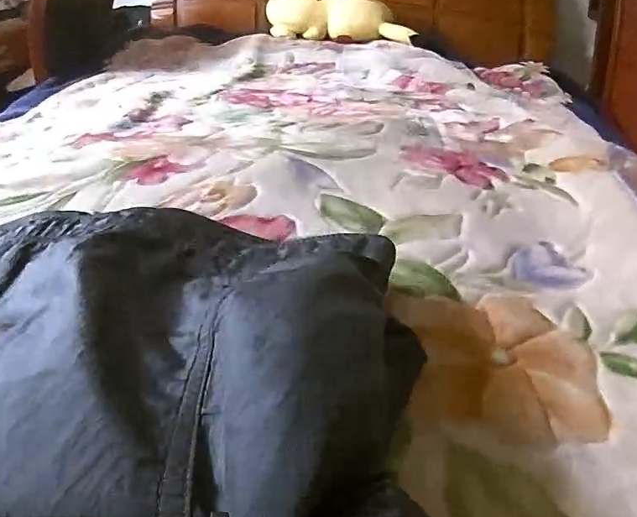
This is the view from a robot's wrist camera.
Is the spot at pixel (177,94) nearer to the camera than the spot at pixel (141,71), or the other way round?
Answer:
The spot at pixel (177,94)
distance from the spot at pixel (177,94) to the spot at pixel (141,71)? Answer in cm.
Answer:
About 36.2 cm
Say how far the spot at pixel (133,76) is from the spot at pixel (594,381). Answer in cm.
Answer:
About 137.4 cm
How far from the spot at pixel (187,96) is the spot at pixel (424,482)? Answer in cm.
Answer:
About 107.0 cm
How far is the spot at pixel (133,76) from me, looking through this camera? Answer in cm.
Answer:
About 134.8 cm
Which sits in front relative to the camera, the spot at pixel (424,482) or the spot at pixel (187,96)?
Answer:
The spot at pixel (424,482)
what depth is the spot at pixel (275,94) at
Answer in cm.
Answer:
About 115.3 cm
